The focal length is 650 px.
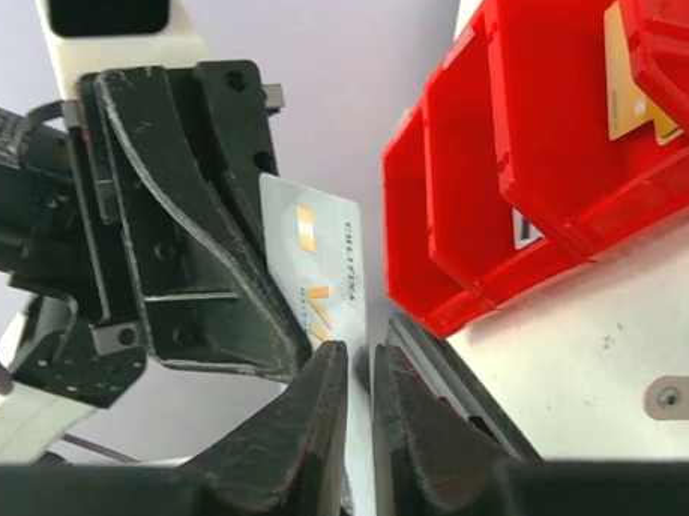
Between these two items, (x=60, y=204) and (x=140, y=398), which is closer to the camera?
(x=60, y=204)

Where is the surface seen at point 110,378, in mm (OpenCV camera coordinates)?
(-126, 66, 356)

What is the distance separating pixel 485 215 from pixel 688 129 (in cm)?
23.6

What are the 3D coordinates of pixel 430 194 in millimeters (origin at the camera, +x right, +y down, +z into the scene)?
(65, -48, 491)

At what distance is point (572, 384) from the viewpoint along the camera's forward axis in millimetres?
433

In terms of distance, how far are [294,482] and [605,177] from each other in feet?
1.17

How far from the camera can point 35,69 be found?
0.67 m

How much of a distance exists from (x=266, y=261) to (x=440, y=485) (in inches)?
5.12

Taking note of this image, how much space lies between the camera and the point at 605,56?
40.1 centimetres

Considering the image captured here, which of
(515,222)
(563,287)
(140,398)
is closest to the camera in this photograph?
(563,287)

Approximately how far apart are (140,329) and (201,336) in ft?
0.09

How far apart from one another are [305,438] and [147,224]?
153 millimetres

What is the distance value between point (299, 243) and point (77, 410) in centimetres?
26.9

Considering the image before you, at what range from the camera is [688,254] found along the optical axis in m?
0.34

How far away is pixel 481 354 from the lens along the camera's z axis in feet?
1.89

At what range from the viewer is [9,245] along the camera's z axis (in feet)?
0.97

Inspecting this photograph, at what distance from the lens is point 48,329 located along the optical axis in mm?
337

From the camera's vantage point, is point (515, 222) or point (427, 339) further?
point (427, 339)

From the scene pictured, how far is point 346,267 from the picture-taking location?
146mm

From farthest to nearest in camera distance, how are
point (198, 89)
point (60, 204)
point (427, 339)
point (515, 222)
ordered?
1. point (427, 339)
2. point (515, 222)
3. point (60, 204)
4. point (198, 89)

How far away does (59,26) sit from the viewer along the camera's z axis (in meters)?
0.23

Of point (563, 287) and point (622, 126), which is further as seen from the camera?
point (563, 287)

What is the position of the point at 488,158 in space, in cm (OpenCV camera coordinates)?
(11.4, -7.9, 51.3)
